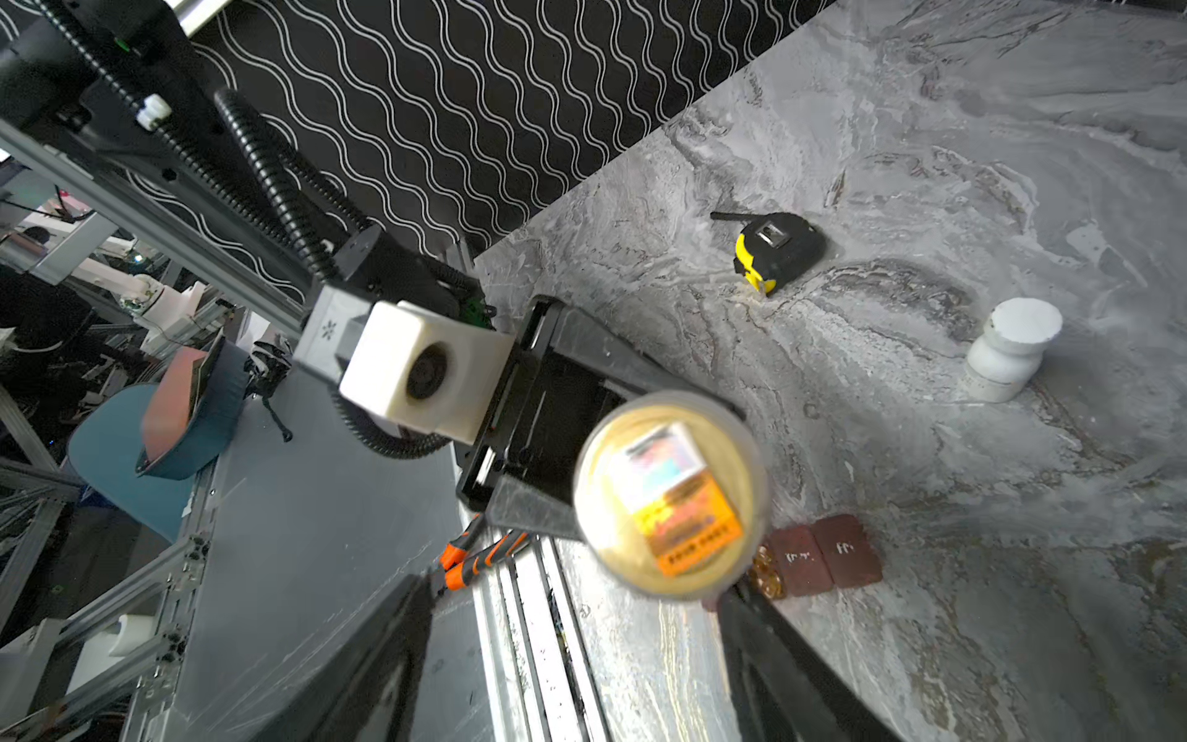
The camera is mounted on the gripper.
If the small white bottle near (1024,323) and the yellow-black tape measure were packed in a box in reverse order from how the photo shows them, which side would the small white bottle near (1024,323) be on, left or right? Answer: left
If the arm swaps the places of the small white bottle near (1024,323) and the yellow-black tape measure, which way does the small white bottle near (1024,323) travel in the image, left or right? Answer: left
